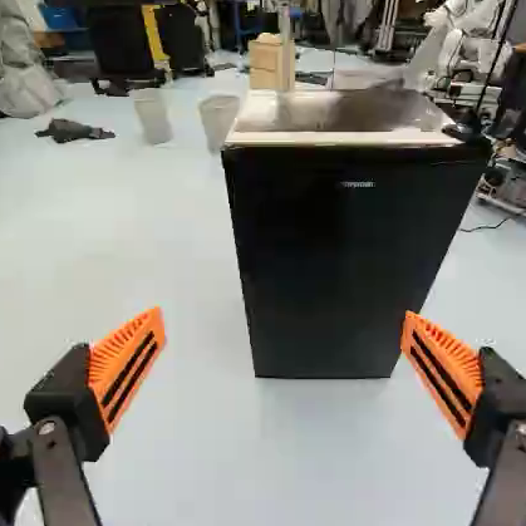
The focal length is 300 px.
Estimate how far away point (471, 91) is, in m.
2.116
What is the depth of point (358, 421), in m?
0.895
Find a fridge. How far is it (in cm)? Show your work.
Pixel: (338, 264)
Edges: (233, 241), (461, 220)
Size in pixels = √((461 − 233)² + (241 − 220)²) = 229 px
Real size ≈ 45.8 cm
Depth = focal length × real size ÷ size in pixels = 300 × 45.8 ÷ 229 = 60.0 cm
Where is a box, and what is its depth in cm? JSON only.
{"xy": [270, 64], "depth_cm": 338.5}
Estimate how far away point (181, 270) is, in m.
1.396
